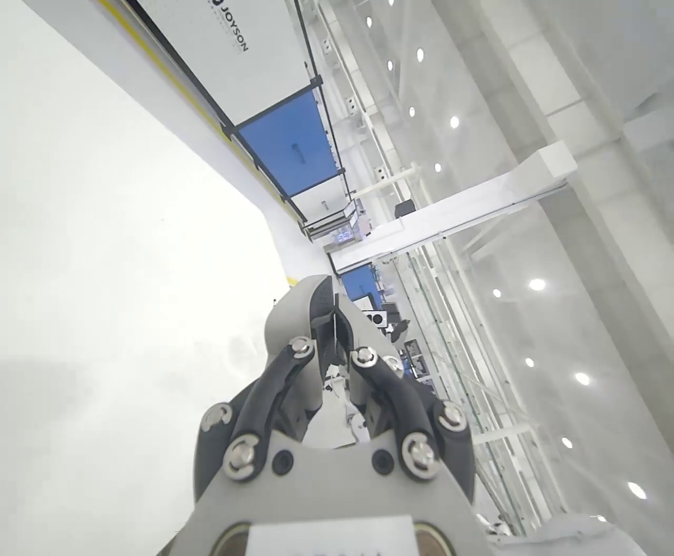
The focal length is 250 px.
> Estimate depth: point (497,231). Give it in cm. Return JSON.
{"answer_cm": 426.0}
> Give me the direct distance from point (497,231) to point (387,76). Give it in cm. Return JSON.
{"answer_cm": 462.2}
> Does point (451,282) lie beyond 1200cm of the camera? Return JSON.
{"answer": false}
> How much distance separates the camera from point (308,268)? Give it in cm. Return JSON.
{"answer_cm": 323.0}
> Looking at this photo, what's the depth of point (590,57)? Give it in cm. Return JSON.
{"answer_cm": 242.6}
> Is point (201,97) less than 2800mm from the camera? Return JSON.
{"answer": true}
